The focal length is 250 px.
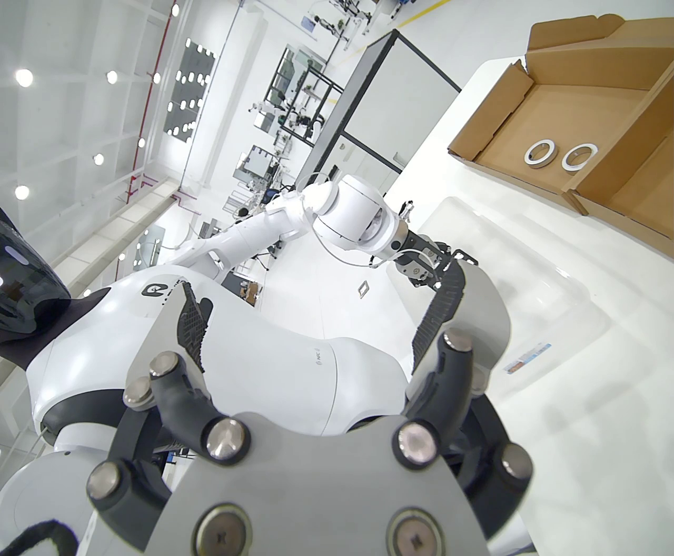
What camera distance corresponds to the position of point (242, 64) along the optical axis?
13.839ft

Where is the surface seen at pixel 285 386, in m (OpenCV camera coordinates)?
(-0.062, 0.189, 0.415)

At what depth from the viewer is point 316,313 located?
8.416ft

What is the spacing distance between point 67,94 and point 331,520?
5.03 metres

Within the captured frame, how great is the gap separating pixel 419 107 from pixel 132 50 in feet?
16.38

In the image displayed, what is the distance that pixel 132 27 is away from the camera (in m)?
3.33

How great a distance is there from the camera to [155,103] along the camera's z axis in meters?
4.45

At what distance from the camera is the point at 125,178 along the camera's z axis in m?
4.68

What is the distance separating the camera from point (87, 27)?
9.026 ft

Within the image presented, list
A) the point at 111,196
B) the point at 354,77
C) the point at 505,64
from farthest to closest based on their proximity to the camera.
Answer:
1. the point at 111,196
2. the point at 354,77
3. the point at 505,64

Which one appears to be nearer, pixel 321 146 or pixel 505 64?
pixel 505 64

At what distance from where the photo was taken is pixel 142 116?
4.48m

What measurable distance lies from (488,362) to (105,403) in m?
0.41

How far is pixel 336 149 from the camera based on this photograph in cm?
91.8

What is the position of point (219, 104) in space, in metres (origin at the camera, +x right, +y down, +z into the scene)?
(-1.892, -3.072, 4.535)

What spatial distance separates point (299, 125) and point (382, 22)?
2364 millimetres

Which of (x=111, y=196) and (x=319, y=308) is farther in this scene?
(x=111, y=196)

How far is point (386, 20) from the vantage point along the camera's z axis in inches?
146.49

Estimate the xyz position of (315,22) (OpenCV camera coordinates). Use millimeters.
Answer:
(-105, -4113, 3923)

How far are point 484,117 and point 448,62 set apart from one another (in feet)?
7.84

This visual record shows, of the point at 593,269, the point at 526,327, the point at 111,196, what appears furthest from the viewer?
the point at 111,196

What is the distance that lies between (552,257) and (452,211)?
0.25 meters

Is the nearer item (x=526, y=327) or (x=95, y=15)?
(x=526, y=327)
